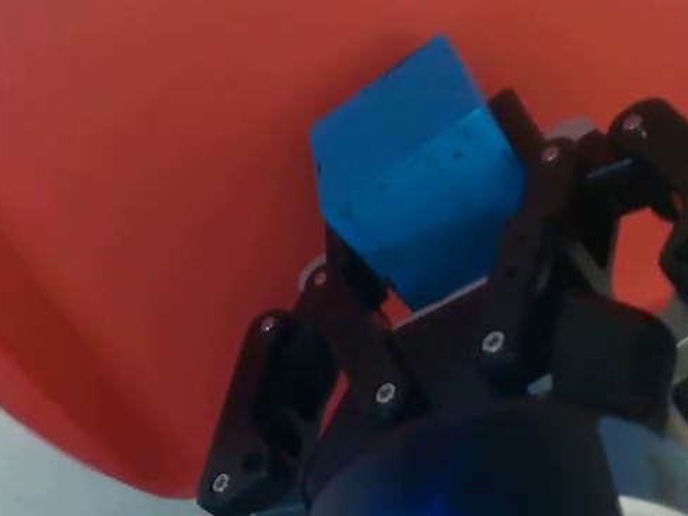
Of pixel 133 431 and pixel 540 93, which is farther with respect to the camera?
pixel 133 431

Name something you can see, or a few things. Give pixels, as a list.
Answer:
- blue block (416, 191)

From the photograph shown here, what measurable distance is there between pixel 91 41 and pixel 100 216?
64 millimetres

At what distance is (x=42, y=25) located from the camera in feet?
0.90

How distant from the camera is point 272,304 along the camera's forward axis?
0.33 m

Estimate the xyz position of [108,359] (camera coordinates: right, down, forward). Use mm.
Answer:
(-94, 40, 336)

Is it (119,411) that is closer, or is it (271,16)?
(271,16)

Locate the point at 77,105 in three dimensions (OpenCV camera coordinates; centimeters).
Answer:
(-8.9, -5.1, 28.6)

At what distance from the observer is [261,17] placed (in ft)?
0.90

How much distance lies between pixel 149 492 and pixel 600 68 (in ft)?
0.79

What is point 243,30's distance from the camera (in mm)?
276

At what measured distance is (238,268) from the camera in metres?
0.32

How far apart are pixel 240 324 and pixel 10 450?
12.6 centimetres

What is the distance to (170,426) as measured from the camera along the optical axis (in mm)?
357

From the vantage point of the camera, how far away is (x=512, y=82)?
0.29 meters

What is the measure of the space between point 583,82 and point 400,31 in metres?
0.06

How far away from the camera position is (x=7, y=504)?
0.39 m

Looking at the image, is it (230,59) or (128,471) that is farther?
(128,471)
